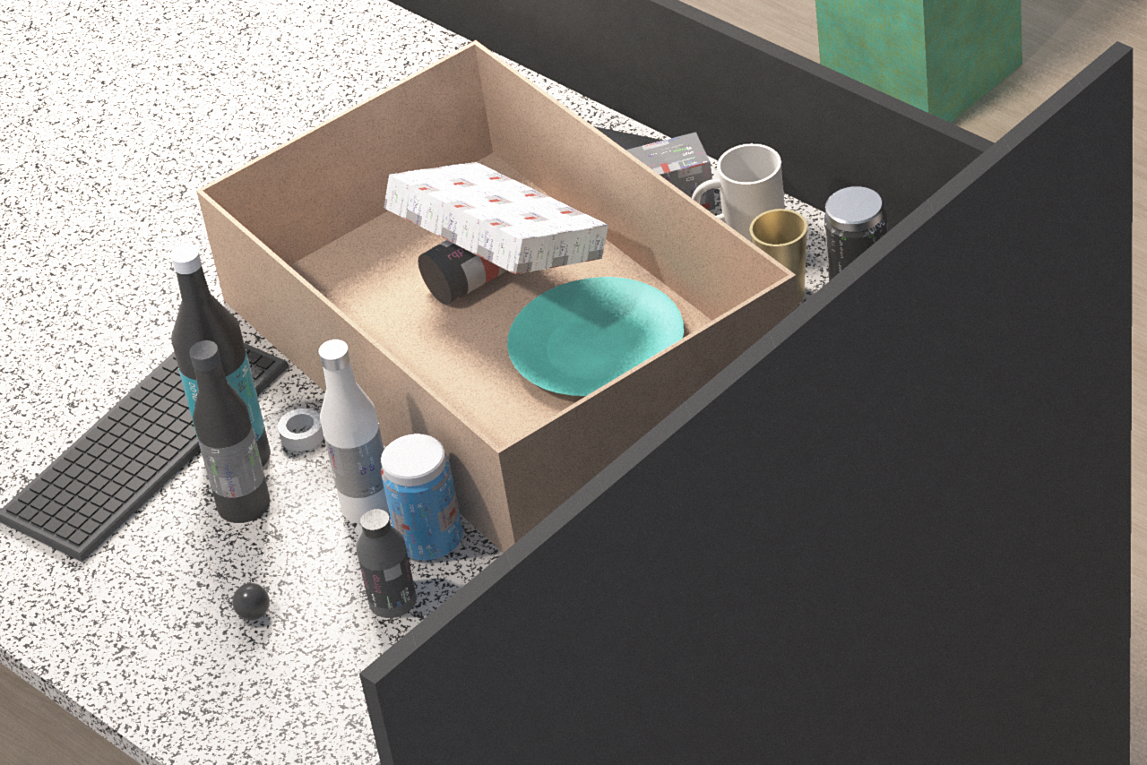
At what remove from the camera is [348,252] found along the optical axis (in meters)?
3.821

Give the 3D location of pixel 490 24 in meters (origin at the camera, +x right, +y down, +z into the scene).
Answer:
(-0.109, -0.470, 4.182)

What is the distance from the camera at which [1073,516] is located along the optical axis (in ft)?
11.816

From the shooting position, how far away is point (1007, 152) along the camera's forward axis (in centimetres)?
315.5

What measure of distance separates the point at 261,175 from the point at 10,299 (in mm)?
365

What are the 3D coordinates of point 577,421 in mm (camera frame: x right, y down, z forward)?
(4, 41, 3343)

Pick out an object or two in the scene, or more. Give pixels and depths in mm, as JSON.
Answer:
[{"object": "bottle", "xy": [384, 566], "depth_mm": 3319}, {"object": "plate", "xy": [591, 332], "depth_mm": 3658}]

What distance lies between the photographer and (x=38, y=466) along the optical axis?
11.843ft

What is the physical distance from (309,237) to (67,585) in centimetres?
57.6

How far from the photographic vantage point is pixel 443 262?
3.688 m

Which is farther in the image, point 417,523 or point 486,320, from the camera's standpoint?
point 486,320

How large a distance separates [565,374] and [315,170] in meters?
0.412

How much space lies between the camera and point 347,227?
384.3cm

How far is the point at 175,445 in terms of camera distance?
141.08 inches

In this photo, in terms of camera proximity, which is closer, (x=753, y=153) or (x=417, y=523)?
(x=417, y=523)

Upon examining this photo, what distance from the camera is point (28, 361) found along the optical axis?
3.746 metres

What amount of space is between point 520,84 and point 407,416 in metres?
0.510
